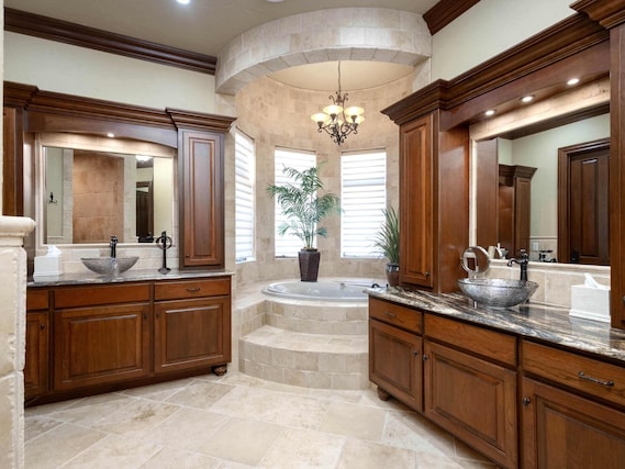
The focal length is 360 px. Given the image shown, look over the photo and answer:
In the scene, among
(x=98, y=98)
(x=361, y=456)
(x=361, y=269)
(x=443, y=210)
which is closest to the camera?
(x=361, y=456)

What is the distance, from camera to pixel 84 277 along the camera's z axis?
9.95 ft

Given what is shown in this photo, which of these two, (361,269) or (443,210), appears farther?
(361,269)

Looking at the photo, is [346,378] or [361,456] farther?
[346,378]

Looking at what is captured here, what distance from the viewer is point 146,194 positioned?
3609 millimetres

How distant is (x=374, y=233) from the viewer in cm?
549

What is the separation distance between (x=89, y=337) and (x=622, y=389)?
330 cm

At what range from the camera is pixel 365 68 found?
4.74 metres

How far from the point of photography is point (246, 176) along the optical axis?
16.3ft

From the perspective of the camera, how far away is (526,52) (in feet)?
6.85

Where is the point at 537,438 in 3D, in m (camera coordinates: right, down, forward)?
(1.04, 0.94, 1.63)

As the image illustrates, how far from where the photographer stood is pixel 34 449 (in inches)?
87.7

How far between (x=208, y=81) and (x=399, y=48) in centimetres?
195

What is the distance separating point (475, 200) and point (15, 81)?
3796 millimetres

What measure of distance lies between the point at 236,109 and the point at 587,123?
377 cm

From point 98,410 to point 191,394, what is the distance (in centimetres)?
66

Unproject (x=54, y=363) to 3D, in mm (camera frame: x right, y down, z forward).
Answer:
(-1941, 967, 2734)

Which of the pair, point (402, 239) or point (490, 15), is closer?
point (490, 15)

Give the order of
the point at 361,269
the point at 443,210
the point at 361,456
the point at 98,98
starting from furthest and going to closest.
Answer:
1. the point at 361,269
2. the point at 98,98
3. the point at 443,210
4. the point at 361,456

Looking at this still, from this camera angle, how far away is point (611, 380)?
1372mm

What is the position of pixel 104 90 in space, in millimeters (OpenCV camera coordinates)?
(-1892, -1314, 3305)

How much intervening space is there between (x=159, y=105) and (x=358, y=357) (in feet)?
9.84

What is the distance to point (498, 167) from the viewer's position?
8.43 ft
